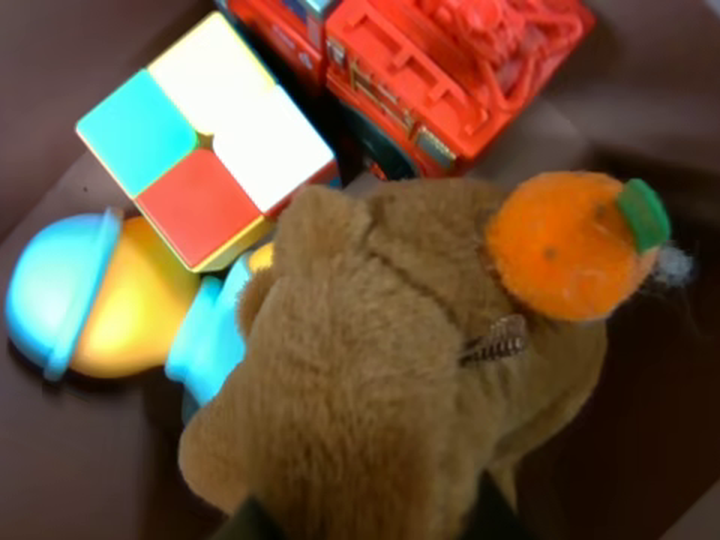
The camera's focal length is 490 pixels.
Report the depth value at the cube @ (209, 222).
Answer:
129 millimeters
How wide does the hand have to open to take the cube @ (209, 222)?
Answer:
24 millimeters
